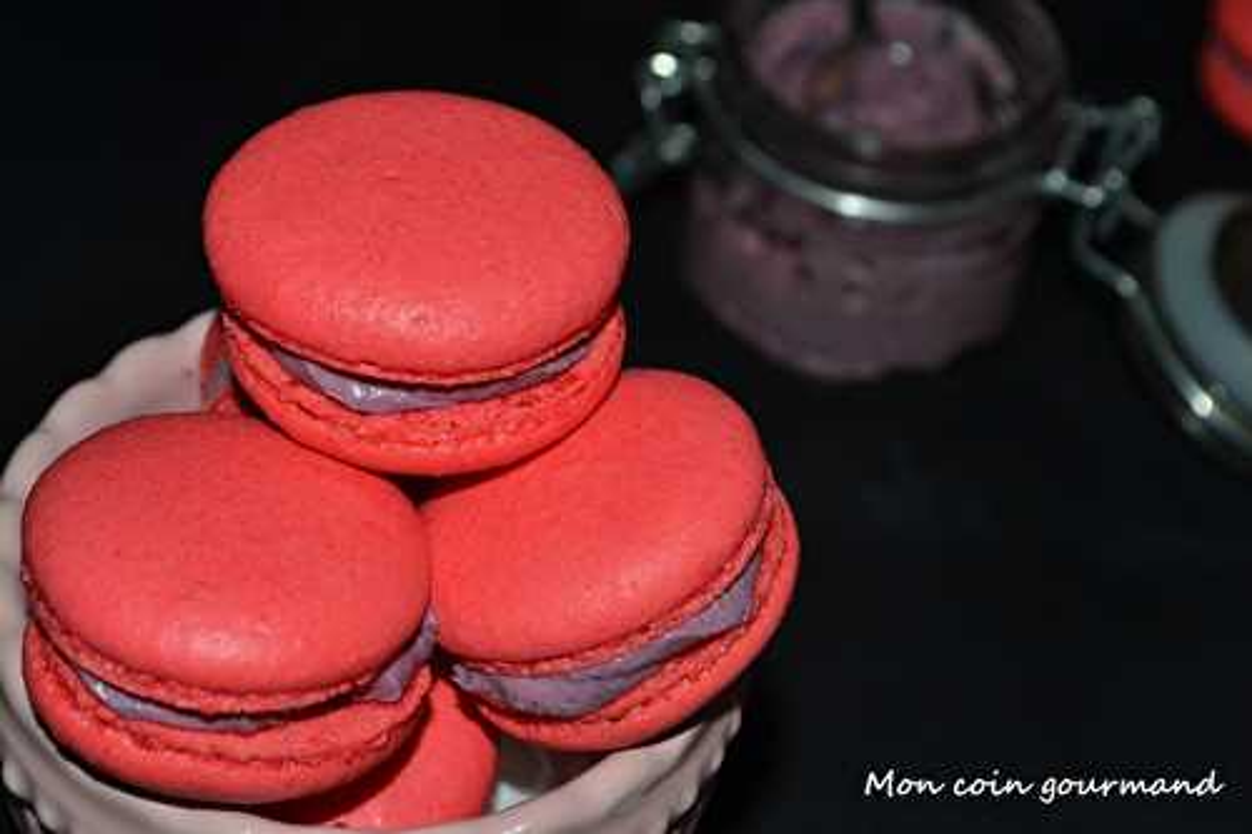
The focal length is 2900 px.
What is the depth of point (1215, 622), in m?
0.429
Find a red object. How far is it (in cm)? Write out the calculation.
Position in the image: (421, 274)
Edge pixels: (206, 214), (622, 329)
Apparent span = √((622 − 206)² + (329 − 214)²) = 432 px
Physical span ≈ 4.6 cm
Depth = focal length × physical span ÷ apparent span = 2900 × 4.6 ÷ 432 = 30.9 cm
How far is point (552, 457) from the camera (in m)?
0.316
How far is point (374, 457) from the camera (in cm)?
30.8
